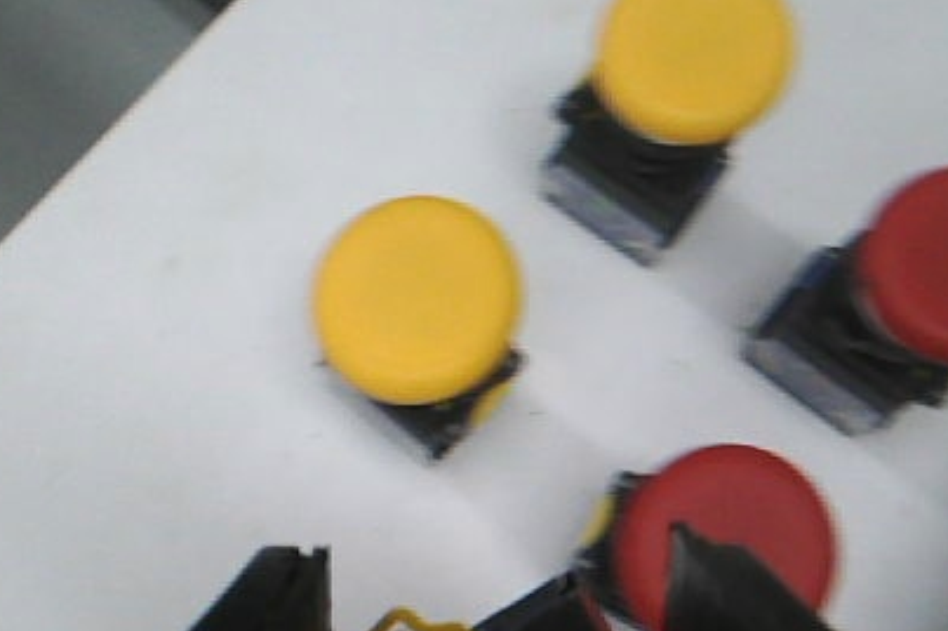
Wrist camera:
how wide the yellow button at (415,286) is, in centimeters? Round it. approx. 4 centimeters
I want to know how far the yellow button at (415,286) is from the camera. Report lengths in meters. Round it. approx. 0.20 meters
